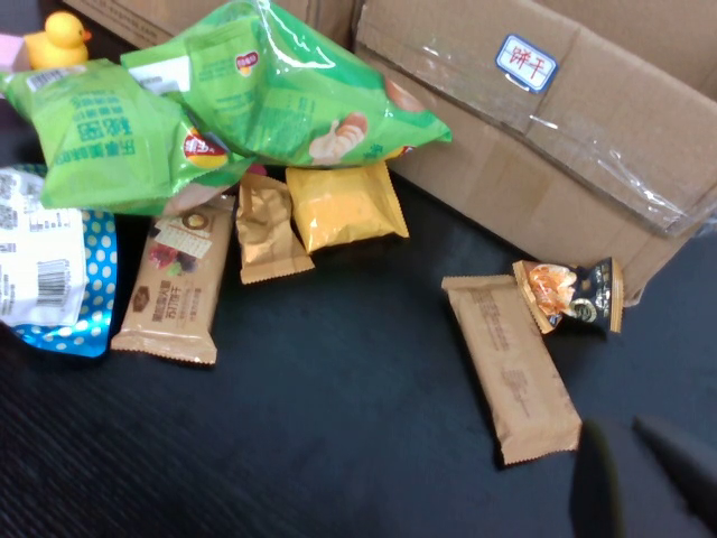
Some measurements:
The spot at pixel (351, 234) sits 50.4 cm from the camera.
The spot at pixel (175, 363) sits 42.8 cm from the camera.
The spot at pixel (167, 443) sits 39.8 cm from the camera.
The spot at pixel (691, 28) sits 53.9 cm from the camera.
